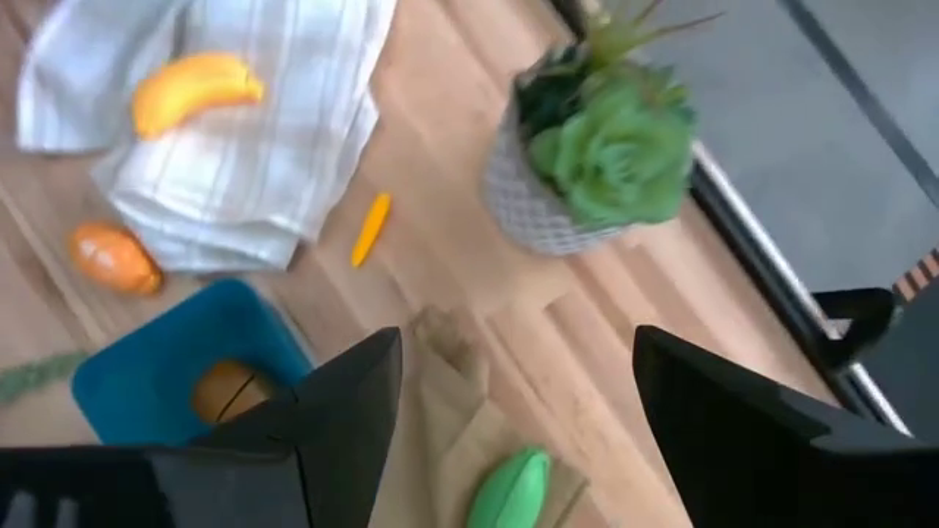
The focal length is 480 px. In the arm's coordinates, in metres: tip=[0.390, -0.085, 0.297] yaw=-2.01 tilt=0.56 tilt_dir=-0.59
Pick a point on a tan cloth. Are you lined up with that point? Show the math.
Tan cloth: pixel (455, 433)
Where the gripper would land: (457, 354)
Error right in the picture ≈ -0.002 m
Error up in the picture ≈ -0.063 m
Picture right, in the arm's axes = (cos(yaw), sin(yaw)) = (cos(-2.01), sin(-2.01)) = (-0.425, -0.905)
Picture up, in the arm's axes = (-sin(yaw), cos(yaw)) = (0.905, -0.425)
Move = error right × picture right + error up × picture up = -0.002 × (-0.425, -0.905) + (-0.063) × (0.905, -0.425) = (-0.056, 0.029) m
Goal = tip + move = (0.390, -0.085) + (-0.056, 0.029) = (0.334, -0.056) m
Length of the move = √((-0.056)² + 0.029²) = 0.063 m
Lined up (within 0.02 m)? 0.063 ≥ 0.02, so no
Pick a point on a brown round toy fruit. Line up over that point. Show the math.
Brown round toy fruit: pixel (232, 387)
Where the gripper would land: (457, 354)
Error right in the picture ≈ -0.160 m
Error up in the picture ≈ -0.026 m
Picture right, in the arm's axes = (cos(yaw), sin(yaw)) = (cos(-2.01), sin(-2.01)) = (-0.425, -0.905)
Picture up, in the arm's axes = (-sin(yaw), cos(yaw)) = (0.905, -0.425)
Move = error right × picture right + error up × picture up = -0.160 × (-0.425, -0.905) + (-0.026) × (0.905, -0.425) = (0.044, 0.156) m
Goal = tip + move = (0.390, -0.085) + (0.044, 0.156) = (0.434, 0.071) m
Length of the move = √(0.044² + 0.156²) = 0.162 m
Lined up before the move (within 0.02 m)? 0.162 ≥ 0.02, so no
